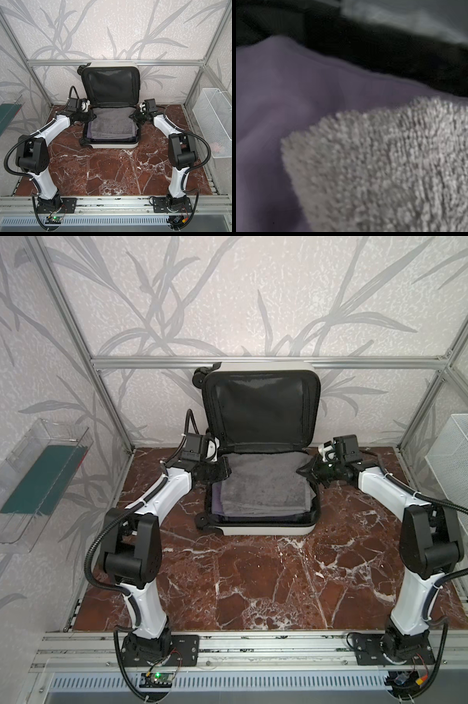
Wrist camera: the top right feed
Q1. For this image, determine the depth of the purple garment seen at (264, 213).
A1. approximately 0.14 m

Q2. For this image, determine the depth of the surface at (313, 95).
A2. approximately 0.16 m

Q3. For this image, determine the depth of the surface at (418, 47).
A3. approximately 0.21 m

Q4. For this image, determine the depth of the surface at (262, 55).
A4. approximately 0.16 m

Q5. For this image, determine the depth of the surface at (309, 10).
A5. approximately 0.18 m

Q6. For this image, determine the depth of the surface at (307, 22).
A6. approximately 0.19 m

